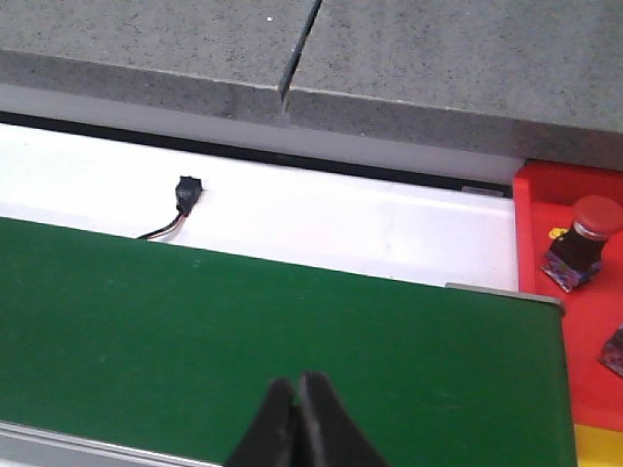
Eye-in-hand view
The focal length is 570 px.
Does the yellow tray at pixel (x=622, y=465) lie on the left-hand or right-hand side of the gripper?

Going by the photo, right.

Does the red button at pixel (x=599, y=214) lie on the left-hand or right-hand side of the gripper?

Going by the photo, right.

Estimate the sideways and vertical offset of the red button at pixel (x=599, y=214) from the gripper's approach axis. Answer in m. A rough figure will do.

Go 0.22 meters to the right and 0.04 meters down.

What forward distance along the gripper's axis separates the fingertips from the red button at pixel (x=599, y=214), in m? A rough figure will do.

About 0.31 meters along the axis.

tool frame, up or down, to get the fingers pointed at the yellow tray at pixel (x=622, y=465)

Move down.

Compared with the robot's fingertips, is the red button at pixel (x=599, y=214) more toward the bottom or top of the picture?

The red button at pixel (x=599, y=214) is closer to the top edge than the robot's fingertips.

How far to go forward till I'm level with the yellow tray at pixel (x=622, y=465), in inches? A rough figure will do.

About 8 inches, forward only.

